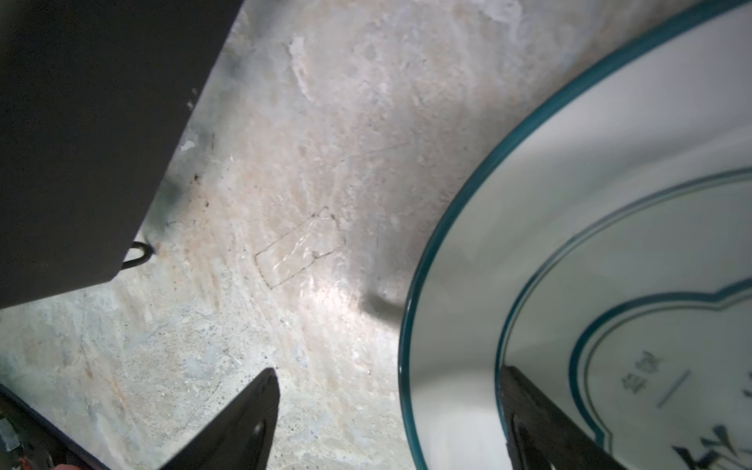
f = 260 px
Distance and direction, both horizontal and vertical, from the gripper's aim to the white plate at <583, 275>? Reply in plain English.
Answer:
6.5 centimetres to the right and 3.7 centimetres up to line up with the white plate at <583, 275>.
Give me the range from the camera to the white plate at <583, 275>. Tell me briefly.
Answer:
The camera is 8.6 centimetres from the white plate at <583, 275>.
